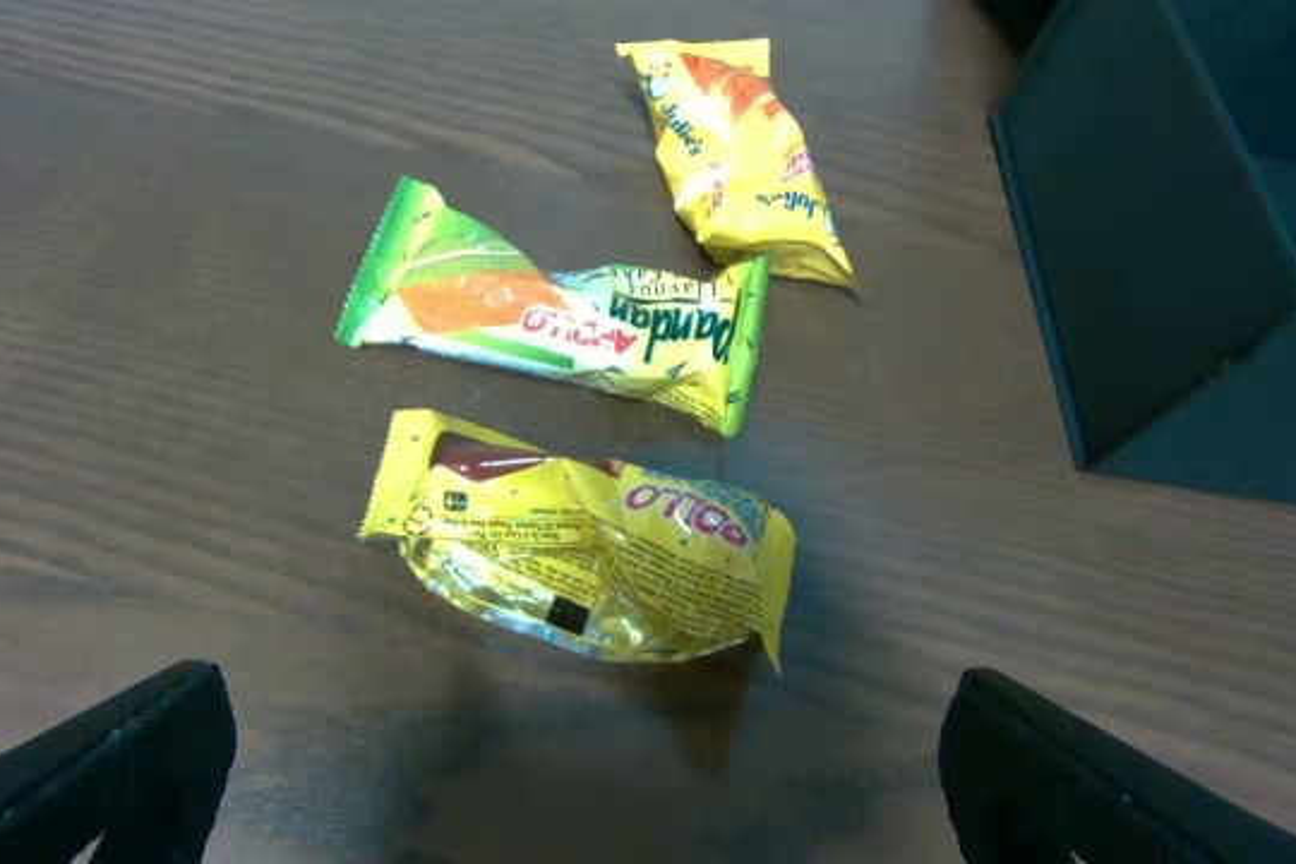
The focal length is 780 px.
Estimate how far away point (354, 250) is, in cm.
25.9
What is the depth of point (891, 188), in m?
0.305
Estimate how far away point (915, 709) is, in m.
0.197
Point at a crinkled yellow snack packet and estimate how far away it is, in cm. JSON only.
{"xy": [620, 560], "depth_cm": 18.4}
